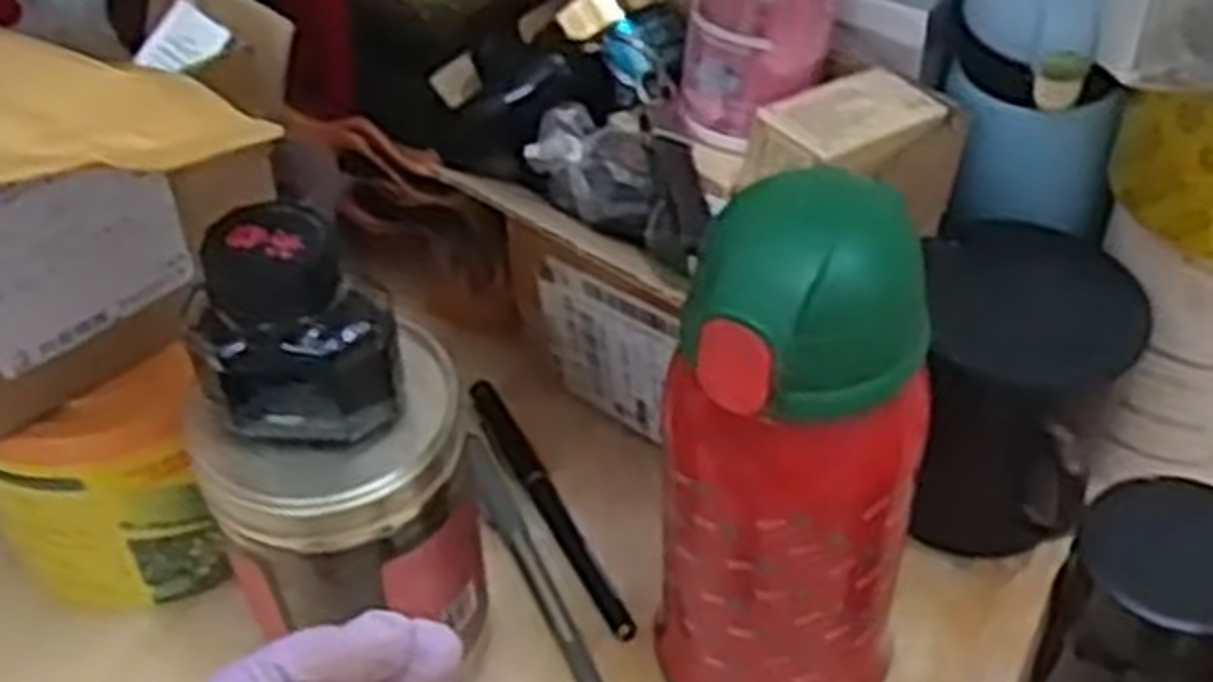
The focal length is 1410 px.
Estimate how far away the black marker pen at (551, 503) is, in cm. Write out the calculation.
Edge pixels: (472, 384), (636, 637)
Actual span parallel to the image plane ≈ 12.2 cm
Span in the image = √((636 − 472)² + (637 − 384)²) = 302 px
Depth = focal length × actual span / span in the image = 1410 × 12.2 / 302 = 57.0 cm
